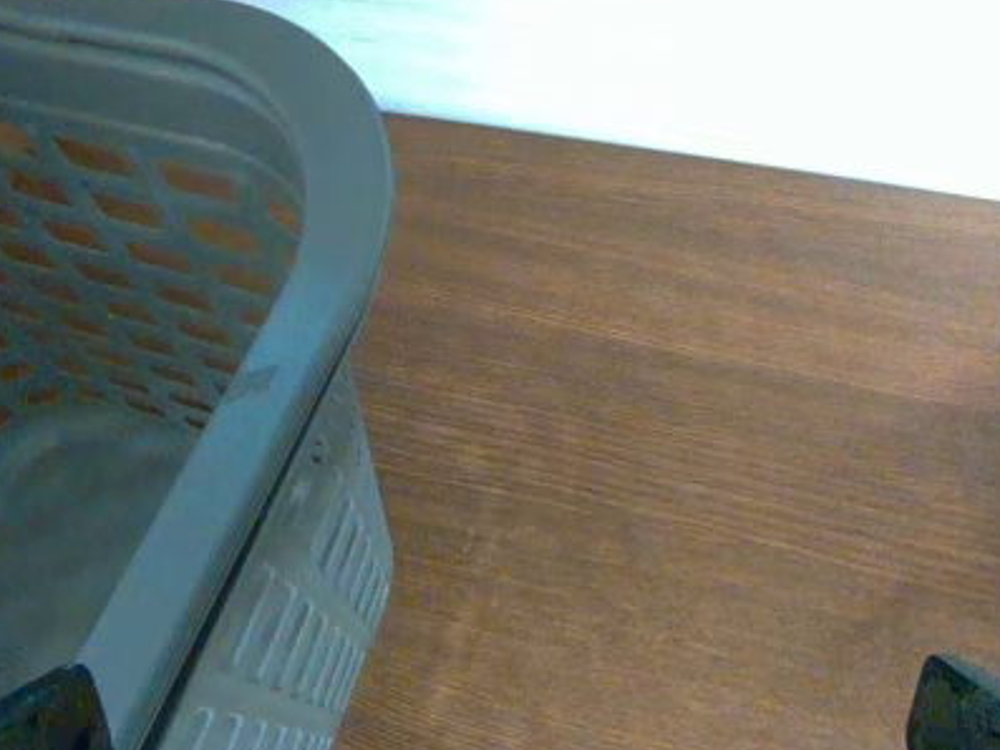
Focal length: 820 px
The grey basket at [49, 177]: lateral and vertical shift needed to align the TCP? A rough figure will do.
Needs 15 cm to the left and 3 cm up to point at the grey basket.
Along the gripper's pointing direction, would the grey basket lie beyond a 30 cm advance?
no
